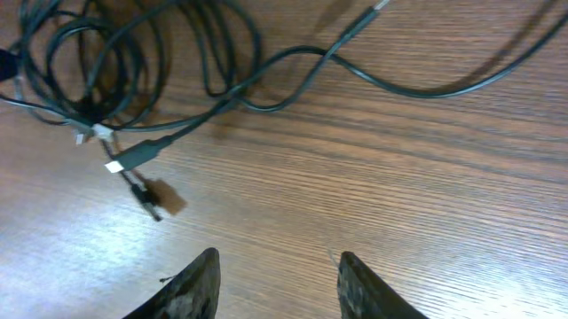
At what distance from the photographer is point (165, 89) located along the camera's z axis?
0.214 meters

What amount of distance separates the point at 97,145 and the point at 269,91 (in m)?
0.158

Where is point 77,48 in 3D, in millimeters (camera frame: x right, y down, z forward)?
(-171, -93, 239)

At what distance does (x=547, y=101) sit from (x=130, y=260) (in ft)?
0.968

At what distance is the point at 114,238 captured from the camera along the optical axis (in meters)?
0.238

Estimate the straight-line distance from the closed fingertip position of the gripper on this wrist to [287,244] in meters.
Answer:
0.098

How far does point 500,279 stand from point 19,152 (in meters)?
0.390

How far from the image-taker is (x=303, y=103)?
0.182 metres

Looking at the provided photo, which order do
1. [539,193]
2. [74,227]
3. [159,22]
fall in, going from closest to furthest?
[539,193], [159,22], [74,227]

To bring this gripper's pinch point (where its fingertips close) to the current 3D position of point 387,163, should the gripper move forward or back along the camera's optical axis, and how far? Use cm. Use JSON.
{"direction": "forward", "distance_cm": 7.4}

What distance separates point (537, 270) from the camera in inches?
5.85

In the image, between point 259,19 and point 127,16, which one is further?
point 127,16

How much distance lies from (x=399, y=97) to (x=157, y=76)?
171 millimetres

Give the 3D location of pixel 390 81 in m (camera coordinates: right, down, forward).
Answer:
(0.063, -0.044, 0.166)

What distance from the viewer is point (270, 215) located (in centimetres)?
19.3

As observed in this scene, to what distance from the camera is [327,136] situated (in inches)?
7.03

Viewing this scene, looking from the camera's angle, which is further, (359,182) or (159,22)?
(159,22)

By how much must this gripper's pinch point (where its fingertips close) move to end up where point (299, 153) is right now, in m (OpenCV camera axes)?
(0.012, -0.038, 0.090)

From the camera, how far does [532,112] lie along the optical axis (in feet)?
0.477

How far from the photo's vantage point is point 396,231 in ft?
0.555

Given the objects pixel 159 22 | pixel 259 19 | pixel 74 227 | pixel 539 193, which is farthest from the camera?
pixel 74 227

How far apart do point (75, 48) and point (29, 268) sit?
0.213m

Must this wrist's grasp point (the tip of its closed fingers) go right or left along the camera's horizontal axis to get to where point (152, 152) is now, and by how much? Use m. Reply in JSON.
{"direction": "left", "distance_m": 0.085}

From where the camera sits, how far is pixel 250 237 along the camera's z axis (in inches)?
7.83

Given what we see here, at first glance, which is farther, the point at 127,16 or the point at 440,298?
the point at 127,16

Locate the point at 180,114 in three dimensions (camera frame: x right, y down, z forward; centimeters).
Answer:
(-7.4, -3.2, 21.1)
